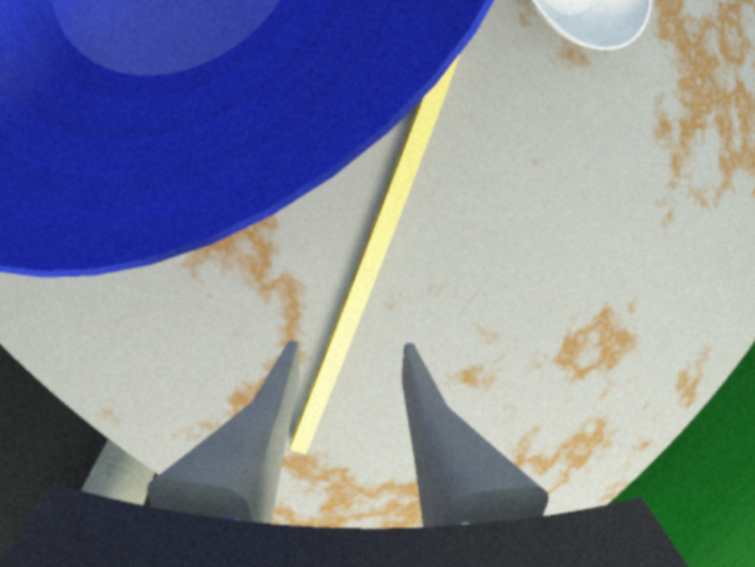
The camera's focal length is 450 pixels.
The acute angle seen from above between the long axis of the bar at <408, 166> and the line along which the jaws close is 71 degrees.
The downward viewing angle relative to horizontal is 69 degrees.
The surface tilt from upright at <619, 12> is 44 degrees.
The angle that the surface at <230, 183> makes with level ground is 65 degrees.
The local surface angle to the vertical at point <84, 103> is 42 degrees.
